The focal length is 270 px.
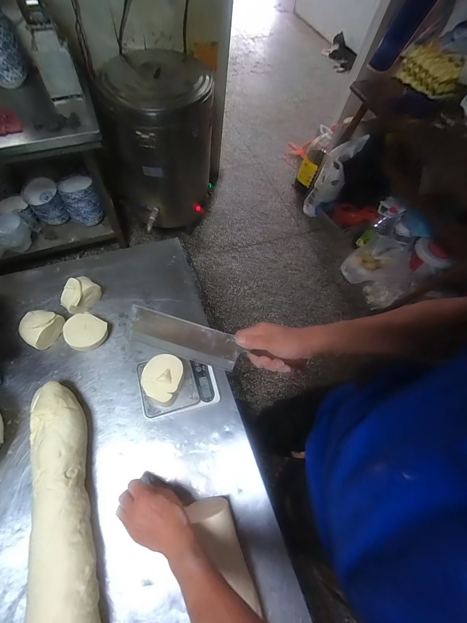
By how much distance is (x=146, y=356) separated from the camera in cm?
65.9

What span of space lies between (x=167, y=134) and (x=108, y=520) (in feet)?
4.80

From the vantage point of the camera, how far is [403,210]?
1941mm

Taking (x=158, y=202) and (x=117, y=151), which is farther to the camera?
(x=158, y=202)

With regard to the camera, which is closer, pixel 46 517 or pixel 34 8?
pixel 46 517

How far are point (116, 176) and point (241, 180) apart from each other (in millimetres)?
1268

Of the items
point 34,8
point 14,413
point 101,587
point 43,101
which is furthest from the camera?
point 43,101

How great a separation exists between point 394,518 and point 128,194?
176.3 cm

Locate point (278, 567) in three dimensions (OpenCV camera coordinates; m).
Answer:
(0.078, 0.487, 0.528)

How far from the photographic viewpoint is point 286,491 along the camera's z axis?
62.1 cm

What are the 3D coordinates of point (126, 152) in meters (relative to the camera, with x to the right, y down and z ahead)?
(-0.551, -0.806, 1.297)

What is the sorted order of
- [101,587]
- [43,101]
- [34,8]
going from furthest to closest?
[43,101]
[34,8]
[101,587]

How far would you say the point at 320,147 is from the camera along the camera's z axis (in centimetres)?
217.0

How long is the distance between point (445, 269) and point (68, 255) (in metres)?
2.52

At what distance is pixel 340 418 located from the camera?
1.500ft

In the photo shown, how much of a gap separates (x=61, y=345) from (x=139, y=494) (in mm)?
409

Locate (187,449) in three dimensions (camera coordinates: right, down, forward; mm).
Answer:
(-109, 304, 589)

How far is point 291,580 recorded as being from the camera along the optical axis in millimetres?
524

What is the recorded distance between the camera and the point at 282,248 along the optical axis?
80.60 inches

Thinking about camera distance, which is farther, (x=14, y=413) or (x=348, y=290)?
(x=348, y=290)

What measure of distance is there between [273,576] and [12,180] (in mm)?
2175

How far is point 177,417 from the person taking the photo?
2.011ft

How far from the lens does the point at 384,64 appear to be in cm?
201.8
